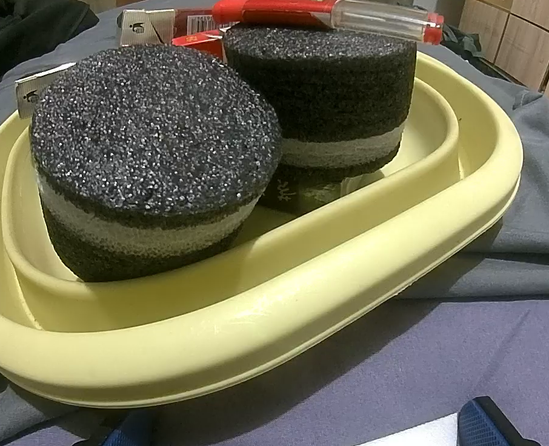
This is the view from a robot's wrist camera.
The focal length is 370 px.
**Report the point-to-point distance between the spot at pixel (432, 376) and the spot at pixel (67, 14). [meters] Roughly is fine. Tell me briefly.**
roughly 0.59 m

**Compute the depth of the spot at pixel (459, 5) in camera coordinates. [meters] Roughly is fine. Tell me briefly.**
Looks like 1.61 m.

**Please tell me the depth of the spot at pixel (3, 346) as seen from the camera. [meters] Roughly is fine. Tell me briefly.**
I'd estimate 0.07 m.

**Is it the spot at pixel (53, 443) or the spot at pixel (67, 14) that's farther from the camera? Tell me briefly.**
Looks like the spot at pixel (67, 14).

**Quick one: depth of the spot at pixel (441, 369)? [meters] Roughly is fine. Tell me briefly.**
The spot at pixel (441, 369) sits about 0.11 m away.

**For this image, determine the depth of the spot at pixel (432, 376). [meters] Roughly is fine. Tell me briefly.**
I'd say 0.10 m.

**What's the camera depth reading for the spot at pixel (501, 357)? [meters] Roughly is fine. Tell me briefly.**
Close to 0.11 m.

